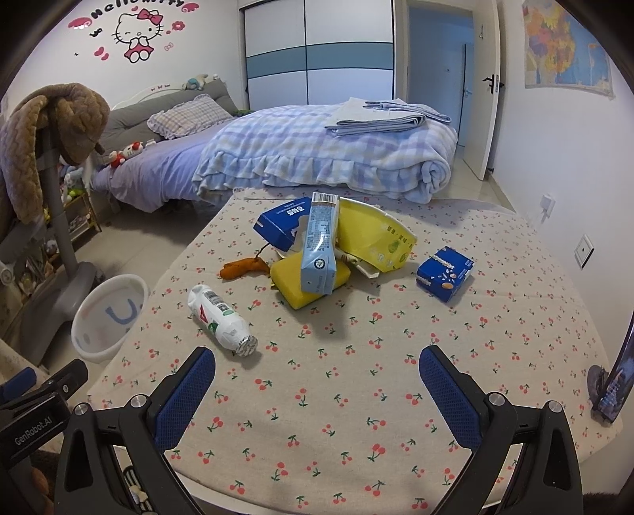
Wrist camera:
Query: The spot at pixel 399,237 and the spot at pixel 201,465: which is further from the camera?
A) the spot at pixel 201,465 B) the spot at pixel 399,237
Result: B)
Query: The spot at pixel 242,321 is how far from the camera?
A) 0.136 m B) 0.449 m C) 0.075 m D) 0.247 m
Result: D)
Query: How far away from the viewer does the spot at pixel 277,97 sit?
A) 2.124 m B) 1.406 m
Result: A)
Query: For this image, determine the depth of the spot at pixel 188,226.
A) 1.078 m B) 0.581 m
Result: A)
Query: What is the depth value of the spot at pixel 497,300?
A) 0.160 m B) 0.088 m C) 0.292 m
Result: C)
Query: From where this photo was taken, how far away is the spot at pixel 397,130?
A) 0.423 m B) 0.194 m C) 0.089 m
Result: A)
